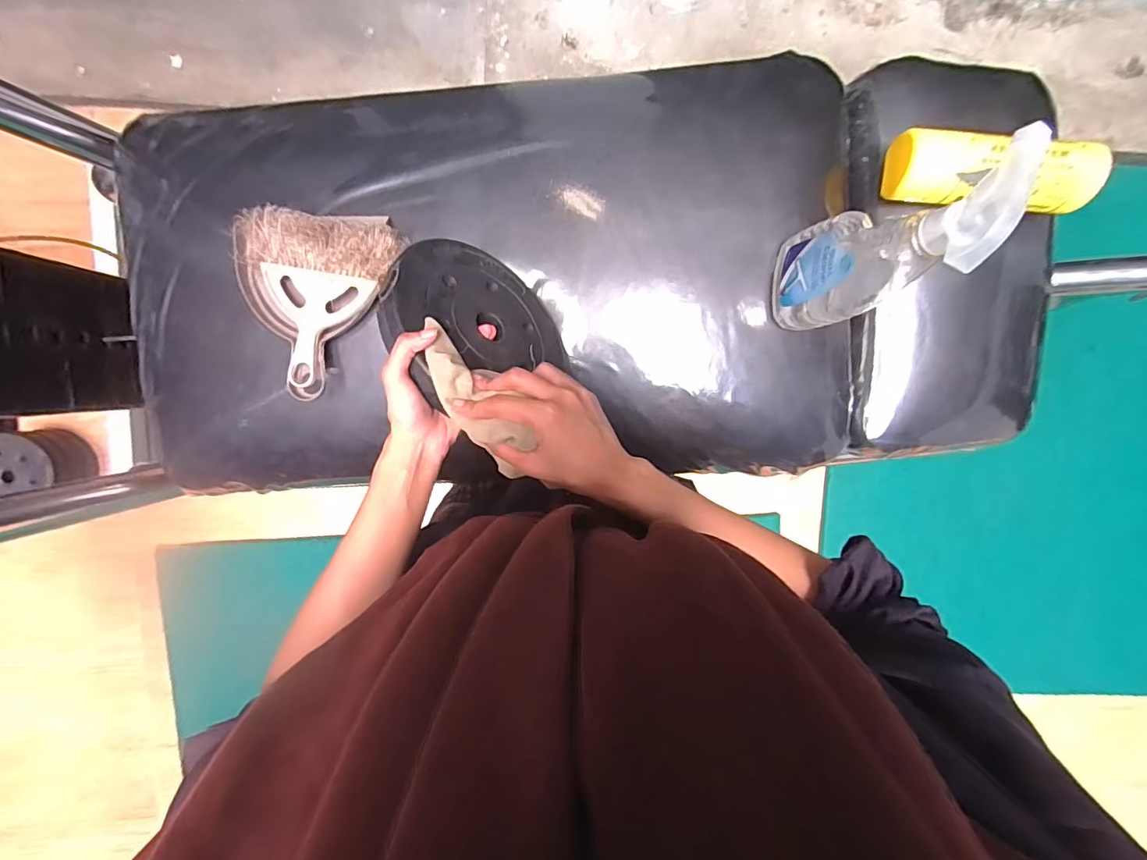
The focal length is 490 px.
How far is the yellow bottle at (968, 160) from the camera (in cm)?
48.7
